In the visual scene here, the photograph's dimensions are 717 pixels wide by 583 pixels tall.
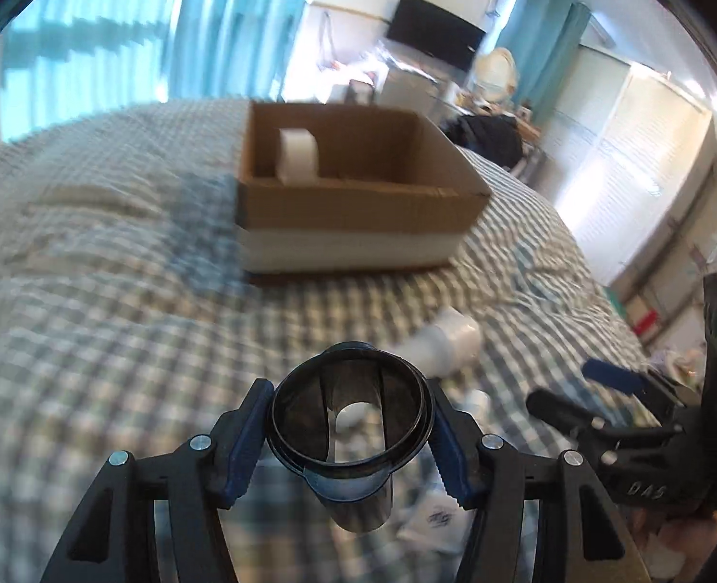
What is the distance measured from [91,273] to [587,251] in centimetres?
264.5

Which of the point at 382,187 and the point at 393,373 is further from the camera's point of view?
the point at 382,187

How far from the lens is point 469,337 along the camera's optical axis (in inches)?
8.40

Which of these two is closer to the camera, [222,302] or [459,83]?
[222,302]

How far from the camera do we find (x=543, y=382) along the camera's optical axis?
199 millimetres

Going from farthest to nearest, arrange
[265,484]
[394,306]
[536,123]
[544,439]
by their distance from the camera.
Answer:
[536,123], [394,306], [544,439], [265,484]

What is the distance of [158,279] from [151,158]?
0.24 m

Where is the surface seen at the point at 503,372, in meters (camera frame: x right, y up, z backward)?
(0.117, -0.063, -0.211)

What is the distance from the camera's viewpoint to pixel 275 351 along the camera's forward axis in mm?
208

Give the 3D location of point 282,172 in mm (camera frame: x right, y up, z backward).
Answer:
(-77, 123, -281)

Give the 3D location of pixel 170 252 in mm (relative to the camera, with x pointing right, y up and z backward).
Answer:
(-161, 36, -216)

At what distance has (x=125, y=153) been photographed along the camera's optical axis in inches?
10.59

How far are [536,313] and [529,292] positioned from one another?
7.2 centimetres

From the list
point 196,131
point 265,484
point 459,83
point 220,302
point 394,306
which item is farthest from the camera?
point 459,83

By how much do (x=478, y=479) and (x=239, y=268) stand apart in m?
0.25

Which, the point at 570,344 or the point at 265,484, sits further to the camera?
the point at 570,344

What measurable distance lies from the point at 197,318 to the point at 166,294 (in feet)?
0.10

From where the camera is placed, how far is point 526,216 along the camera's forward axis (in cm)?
42.4

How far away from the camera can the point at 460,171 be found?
0.28 m

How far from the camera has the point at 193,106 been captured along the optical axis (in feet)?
1.39

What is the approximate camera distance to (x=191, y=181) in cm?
29.7

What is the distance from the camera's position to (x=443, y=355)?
201 mm

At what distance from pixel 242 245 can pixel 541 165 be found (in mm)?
2743
